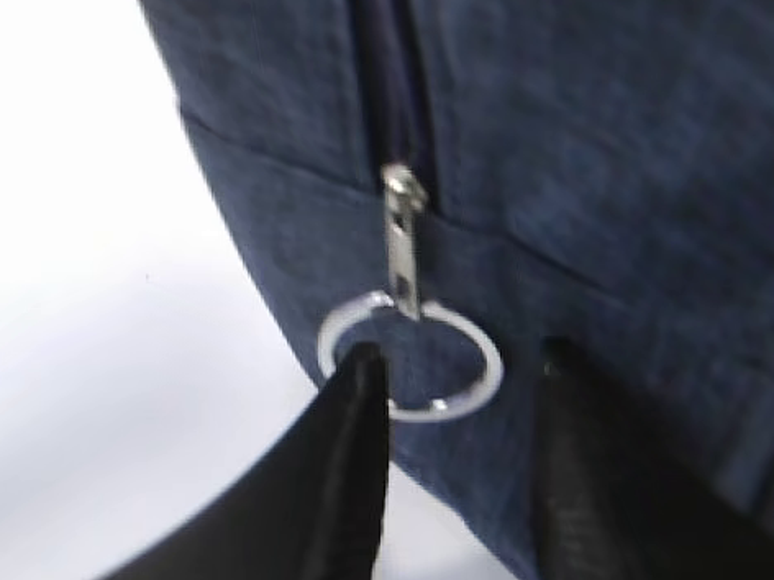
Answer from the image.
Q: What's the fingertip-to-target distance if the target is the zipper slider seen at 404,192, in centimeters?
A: 3 centimeters from the fingertips.
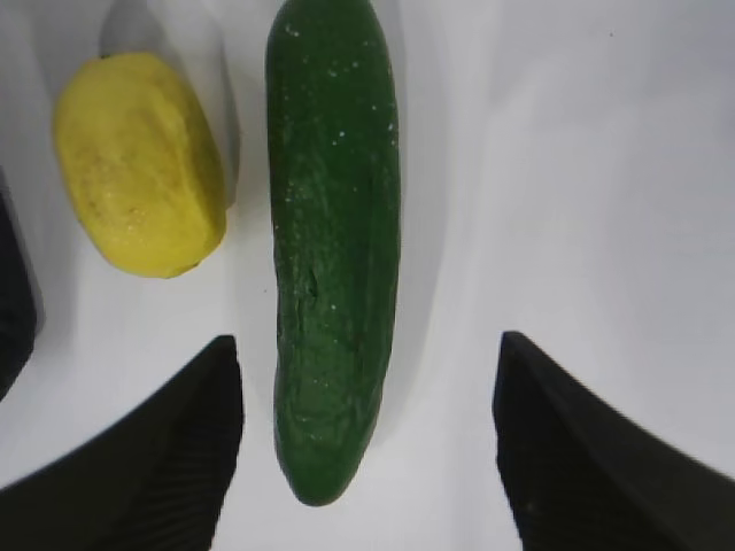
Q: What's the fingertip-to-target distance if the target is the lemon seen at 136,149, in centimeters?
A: 10 centimeters from the fingertips.
